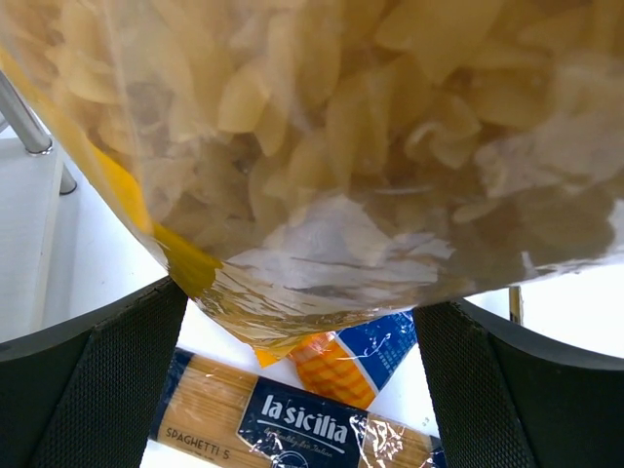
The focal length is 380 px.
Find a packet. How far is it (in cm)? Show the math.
Pixel: (345, 366)
Edges: (301, 382), (406, 354)
Size in pixels = √((406 − 301)² + (382 − 354)²) = 109 px
True size ≈ 10.3 cm
Depth = focal length × true size ÷ size in pixels = 380 × 10.3 ÷ 109 = 35.9 cm
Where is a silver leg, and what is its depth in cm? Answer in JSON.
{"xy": [37, 141], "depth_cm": 40.8}
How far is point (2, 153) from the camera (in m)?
0.414
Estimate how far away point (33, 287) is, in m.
0.333
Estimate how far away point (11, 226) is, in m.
0.365
